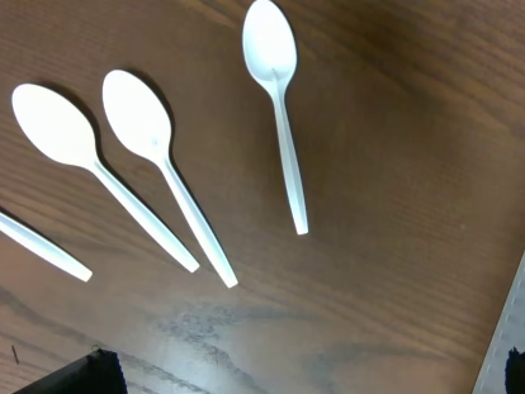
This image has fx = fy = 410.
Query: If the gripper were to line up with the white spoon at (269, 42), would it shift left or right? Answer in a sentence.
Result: The white spoon at (269, 42) is positioned to the gripper's left.
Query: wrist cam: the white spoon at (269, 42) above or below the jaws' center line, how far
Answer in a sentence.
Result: The up/down offset of the white spoon at (269, 42) from the tool axis, in the gripper frame, is 6.3 cm up.
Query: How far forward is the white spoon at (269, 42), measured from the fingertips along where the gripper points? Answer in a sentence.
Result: Along where the gripper points, the separation between its tips and the white spoon at (269, 42) is 25.3 cm.
